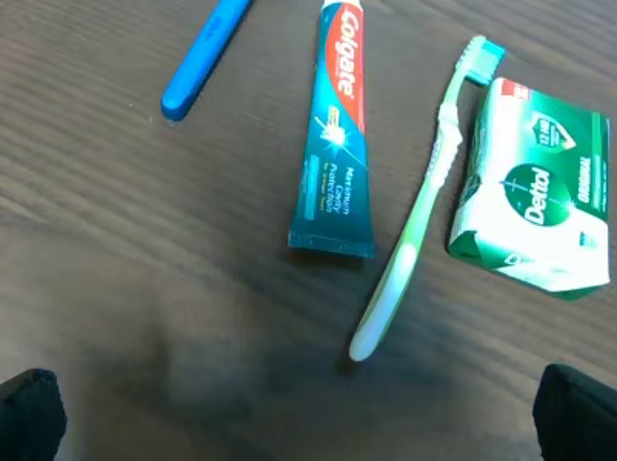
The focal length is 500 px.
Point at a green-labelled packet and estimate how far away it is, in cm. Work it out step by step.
Pixel: (531, 220)
Edge pixels: (468, 172), (606, 205)
Size in the image = sqrt((606 - 468)^2 + (205 - 172)^2) = 142 px
Actual size ≈ 5.4 cm
Depth = focal length * actual size / size in the image = 500 * 5.4 / 142 = 19.0 cm
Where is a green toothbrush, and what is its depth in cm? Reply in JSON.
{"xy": [479, 60], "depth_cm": 25.2}
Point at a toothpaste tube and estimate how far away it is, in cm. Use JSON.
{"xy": [333, 220], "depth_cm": 19.5}
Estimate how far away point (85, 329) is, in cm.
17.1
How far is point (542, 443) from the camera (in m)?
0.09
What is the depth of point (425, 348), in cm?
18.7
